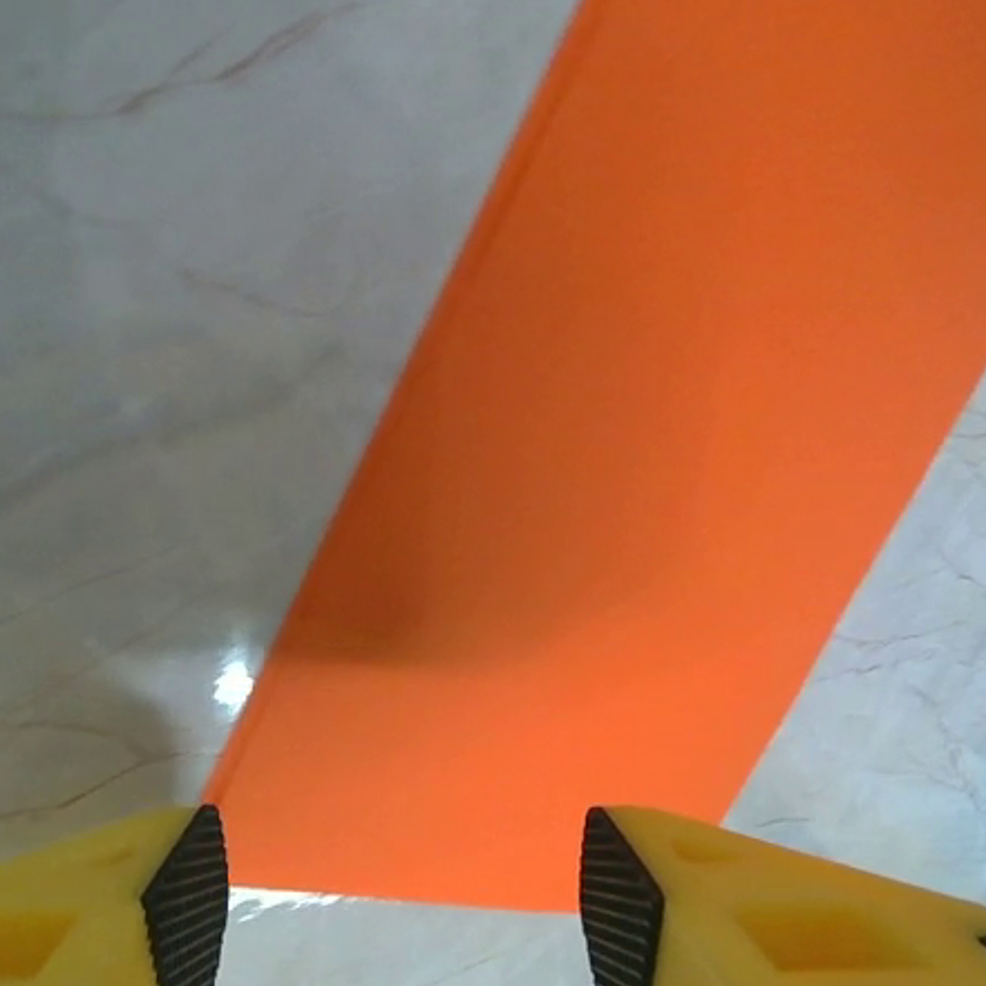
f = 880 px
1. What lateral offset do the fingertips have to make up to be aligned with the orange sheet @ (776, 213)? Tell me briefly.
Around 0.046 m to the right.
2. What forward advance puts the fingertips level with the orange sheet? Tell me briefly.
Something like 0.044 m.
3. What up/down adjustment of the end effector, in its own frame, centers it on the orange sheet? Answer in a sentence.
Nudge it 0.059 m up.
